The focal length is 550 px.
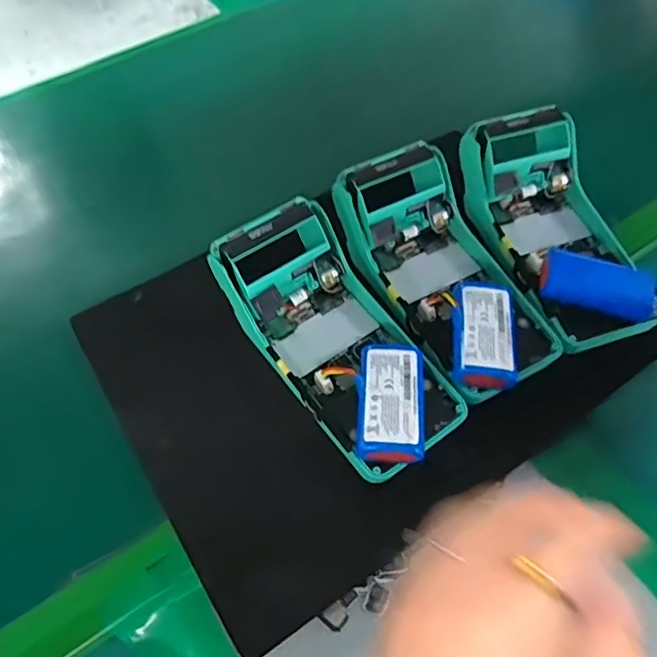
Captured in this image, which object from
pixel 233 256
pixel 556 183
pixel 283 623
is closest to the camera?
pixel 283 623

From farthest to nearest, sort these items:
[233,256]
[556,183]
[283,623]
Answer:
[556,183]
[233,256]
[283,623]

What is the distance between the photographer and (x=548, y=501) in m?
0.205

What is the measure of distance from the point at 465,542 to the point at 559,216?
0.932 ft

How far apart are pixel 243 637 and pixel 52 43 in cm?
63.6

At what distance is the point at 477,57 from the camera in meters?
0.988

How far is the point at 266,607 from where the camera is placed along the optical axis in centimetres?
28.9

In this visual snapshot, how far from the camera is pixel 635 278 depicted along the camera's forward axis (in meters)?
0.337

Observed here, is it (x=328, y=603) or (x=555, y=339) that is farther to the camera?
(x=555, y=339)

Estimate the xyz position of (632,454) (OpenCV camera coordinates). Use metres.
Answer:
(0.191, 0.079, 0.344)

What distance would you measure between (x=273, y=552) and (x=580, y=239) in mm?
294

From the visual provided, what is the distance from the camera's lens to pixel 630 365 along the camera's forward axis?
1.140 feet

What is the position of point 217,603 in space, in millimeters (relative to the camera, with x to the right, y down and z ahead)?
(-57, 142, 283)

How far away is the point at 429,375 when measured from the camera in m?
0.327

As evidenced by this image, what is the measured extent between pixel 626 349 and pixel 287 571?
248 mm

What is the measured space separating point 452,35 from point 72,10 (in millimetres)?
602

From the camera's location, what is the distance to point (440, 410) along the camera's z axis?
12.55 inches

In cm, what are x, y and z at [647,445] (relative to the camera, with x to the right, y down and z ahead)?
(20.0, 7.4, 34.2)

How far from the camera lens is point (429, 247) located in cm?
39.5

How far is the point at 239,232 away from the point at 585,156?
37.70 inches

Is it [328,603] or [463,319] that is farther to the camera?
[463,319]

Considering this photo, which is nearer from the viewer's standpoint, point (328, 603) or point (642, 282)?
point (328, 603)

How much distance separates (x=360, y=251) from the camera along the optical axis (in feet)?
1.202
